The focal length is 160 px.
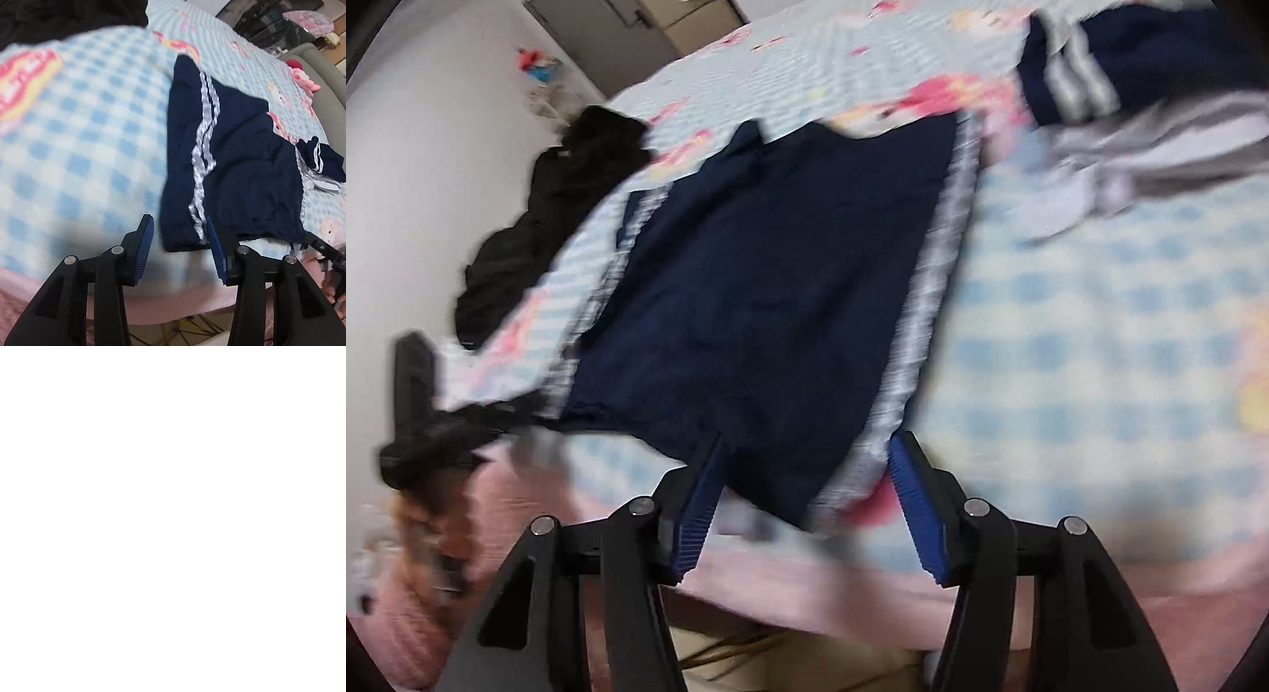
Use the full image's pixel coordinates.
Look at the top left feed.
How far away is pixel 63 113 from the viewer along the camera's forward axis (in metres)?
0.11

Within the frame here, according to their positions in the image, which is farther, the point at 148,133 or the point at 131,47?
the point at 131,47

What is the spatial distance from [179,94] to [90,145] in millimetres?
124

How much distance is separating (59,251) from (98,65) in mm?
183

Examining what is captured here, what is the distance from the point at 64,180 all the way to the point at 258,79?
2.131 feet

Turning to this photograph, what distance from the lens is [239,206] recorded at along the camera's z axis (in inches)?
6.24

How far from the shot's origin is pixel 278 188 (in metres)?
0.20

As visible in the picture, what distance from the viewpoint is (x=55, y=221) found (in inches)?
3.09

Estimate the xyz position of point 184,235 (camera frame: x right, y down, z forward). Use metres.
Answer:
(0.008, 0.046, 0.117)

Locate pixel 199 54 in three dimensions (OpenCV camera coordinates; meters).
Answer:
(0.057, -0.274, 0.304)

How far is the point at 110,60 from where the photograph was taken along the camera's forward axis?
0.515ft

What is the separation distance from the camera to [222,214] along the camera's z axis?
14.6 centimetres

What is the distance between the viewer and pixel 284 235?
177 mm

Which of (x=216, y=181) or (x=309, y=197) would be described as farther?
(x=309, y=197)

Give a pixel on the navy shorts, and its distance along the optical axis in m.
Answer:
[236, 165], 0.179 m

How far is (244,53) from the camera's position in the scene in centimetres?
59.3

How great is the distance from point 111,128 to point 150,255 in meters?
0.10

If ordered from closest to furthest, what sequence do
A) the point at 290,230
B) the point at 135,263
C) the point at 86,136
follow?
the point at 135,263
the point at 86,136
the point at 290,230
